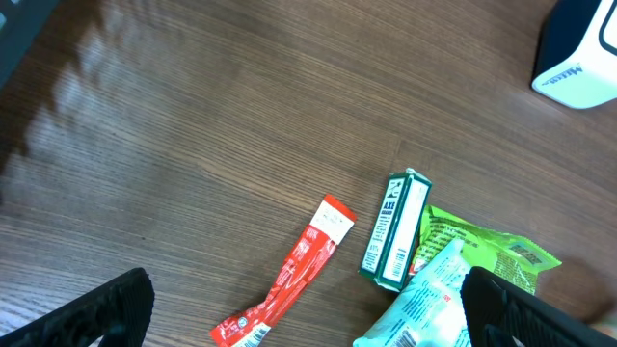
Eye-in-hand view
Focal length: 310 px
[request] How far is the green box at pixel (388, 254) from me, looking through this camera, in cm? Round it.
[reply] Roughly 25cm from the viewpoint.
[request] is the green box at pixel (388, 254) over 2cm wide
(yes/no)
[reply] Yes
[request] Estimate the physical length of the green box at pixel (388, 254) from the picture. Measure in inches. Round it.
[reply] Probably 4in.
